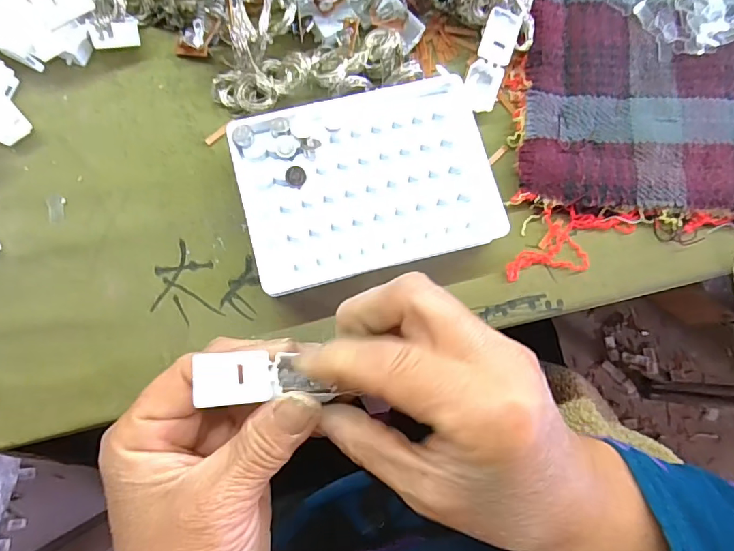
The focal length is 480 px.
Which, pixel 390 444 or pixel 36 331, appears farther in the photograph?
pixel 36 331

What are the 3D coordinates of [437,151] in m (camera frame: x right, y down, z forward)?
(0.038, -0.068, 0.259)

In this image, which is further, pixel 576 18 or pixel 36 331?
pixel 576 18

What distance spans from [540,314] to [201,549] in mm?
200

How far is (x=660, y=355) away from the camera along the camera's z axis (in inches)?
40.79

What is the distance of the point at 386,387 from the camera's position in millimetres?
158

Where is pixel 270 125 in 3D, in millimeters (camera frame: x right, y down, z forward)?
(-50, -78, 249)

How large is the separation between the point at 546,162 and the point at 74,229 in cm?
26.2

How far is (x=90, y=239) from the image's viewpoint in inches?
10.28

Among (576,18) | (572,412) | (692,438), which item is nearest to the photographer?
(576,18)

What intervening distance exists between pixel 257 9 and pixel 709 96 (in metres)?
0.27

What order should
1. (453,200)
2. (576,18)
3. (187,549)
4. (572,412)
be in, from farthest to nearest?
(572,412) → (576,18) → (453,200) → (187,549)

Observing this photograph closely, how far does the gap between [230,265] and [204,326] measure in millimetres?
36

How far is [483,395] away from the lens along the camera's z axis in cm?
15.0

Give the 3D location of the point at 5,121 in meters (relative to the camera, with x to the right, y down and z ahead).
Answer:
(-0.194, -0.083, 0.256)

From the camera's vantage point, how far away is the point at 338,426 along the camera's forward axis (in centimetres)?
18.4

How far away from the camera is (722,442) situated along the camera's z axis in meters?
1.03

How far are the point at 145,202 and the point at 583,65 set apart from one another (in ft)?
0.87

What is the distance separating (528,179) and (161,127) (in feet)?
0.69

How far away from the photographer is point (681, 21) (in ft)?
0.95

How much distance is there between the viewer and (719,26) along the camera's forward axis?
0.29 meters

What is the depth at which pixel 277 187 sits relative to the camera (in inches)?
9.82

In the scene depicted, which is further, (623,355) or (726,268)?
(623,355)
